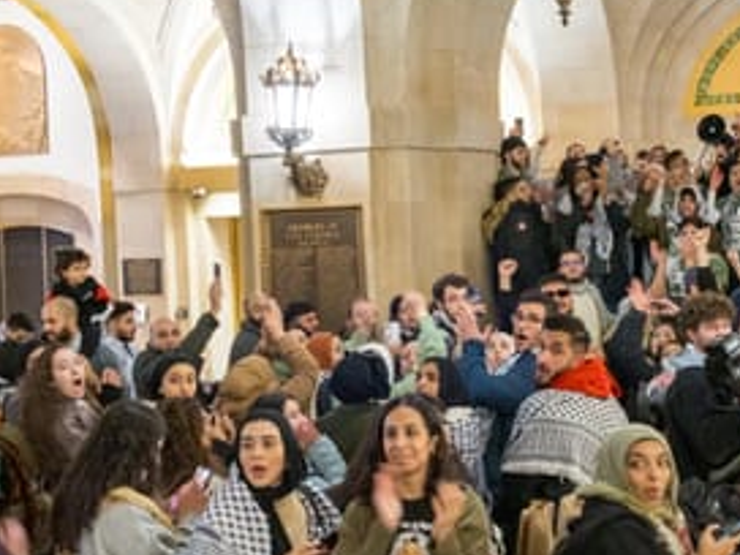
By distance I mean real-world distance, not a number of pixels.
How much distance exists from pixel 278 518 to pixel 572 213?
21.5 ft

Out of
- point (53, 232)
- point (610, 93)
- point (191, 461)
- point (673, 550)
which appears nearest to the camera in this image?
point (673, 550)

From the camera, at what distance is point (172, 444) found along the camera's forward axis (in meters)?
4.94

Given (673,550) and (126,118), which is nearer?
(673,550)

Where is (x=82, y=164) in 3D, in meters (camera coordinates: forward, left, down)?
(20.44, 4.02, -1.59)

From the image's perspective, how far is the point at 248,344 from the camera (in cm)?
783

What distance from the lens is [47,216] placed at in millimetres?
20920

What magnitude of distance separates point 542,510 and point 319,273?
6289 millimetres

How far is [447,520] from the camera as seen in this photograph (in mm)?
3854

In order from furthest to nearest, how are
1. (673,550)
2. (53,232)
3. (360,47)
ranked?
1. (53,232)
2. (360,47)
3. (673,550)

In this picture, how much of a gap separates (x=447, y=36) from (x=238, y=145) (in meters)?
1.79

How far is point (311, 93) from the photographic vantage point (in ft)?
34.4

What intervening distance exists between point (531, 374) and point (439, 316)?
2290 millimetres

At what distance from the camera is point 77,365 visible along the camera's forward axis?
5608 mm

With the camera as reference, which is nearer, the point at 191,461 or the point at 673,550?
the point at 673,550

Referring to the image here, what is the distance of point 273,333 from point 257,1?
4.25 m

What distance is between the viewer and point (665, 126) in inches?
760

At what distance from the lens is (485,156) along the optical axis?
36.8ft

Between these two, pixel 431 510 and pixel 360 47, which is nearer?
pixel 431 510

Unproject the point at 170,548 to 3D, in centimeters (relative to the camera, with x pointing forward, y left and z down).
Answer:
(431, 60, 81)

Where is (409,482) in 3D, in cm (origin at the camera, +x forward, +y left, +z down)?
(392, -11, 57)

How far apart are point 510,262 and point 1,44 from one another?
43.7 ft

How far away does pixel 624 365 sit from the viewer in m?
6.97
